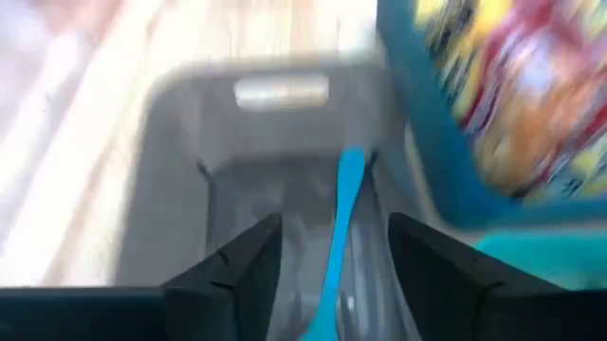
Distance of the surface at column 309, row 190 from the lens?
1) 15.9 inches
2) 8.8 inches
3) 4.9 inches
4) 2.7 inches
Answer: 2
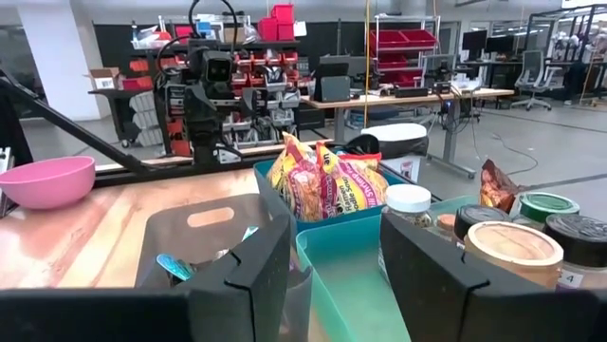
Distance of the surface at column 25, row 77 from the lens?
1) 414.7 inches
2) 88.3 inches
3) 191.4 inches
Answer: 3
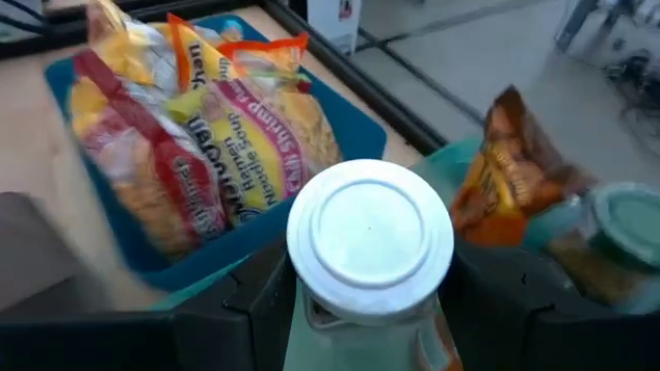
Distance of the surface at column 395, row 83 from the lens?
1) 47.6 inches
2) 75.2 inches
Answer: 2
